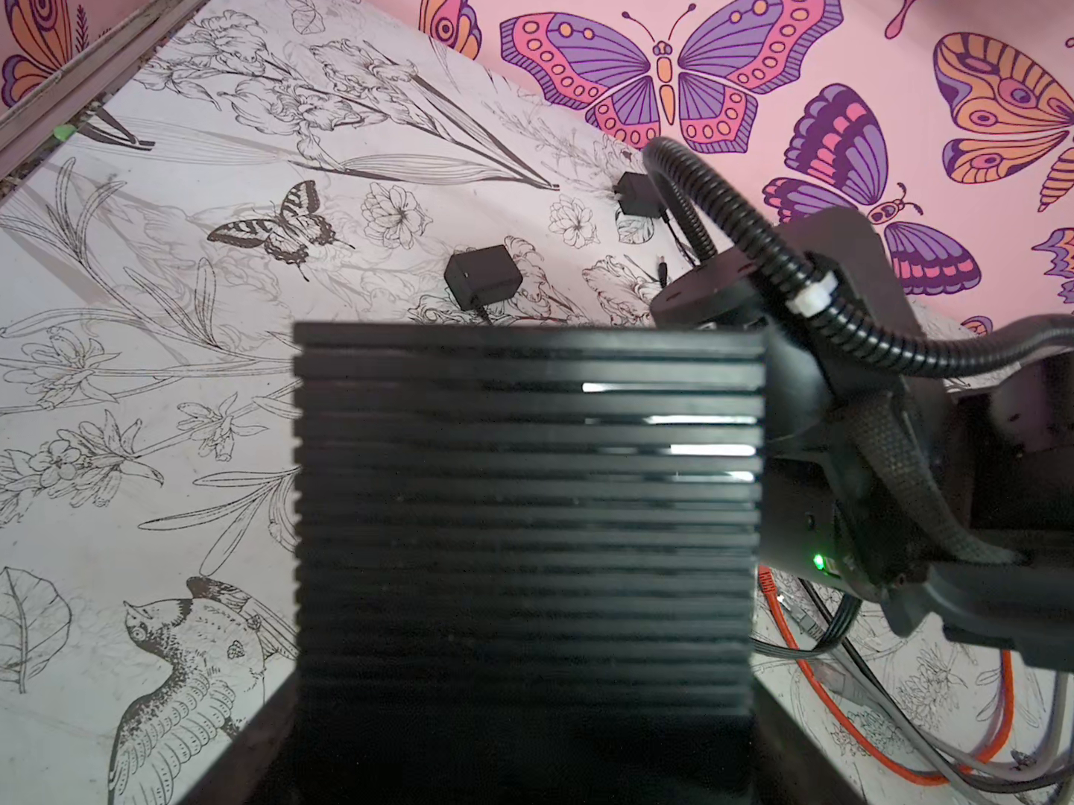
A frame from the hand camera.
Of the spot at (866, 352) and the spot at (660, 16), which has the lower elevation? The spot at (660, 16).
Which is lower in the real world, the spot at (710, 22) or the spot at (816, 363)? The spot at (710, 22).
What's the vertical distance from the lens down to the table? 29.9 cm.
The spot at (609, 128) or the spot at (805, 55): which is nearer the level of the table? The spot at (609, 128).
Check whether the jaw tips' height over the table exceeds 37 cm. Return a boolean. False.
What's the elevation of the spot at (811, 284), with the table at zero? 23.3 cm.
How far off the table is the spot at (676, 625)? 23.8 cm.
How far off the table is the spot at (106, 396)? 0.0 cm.
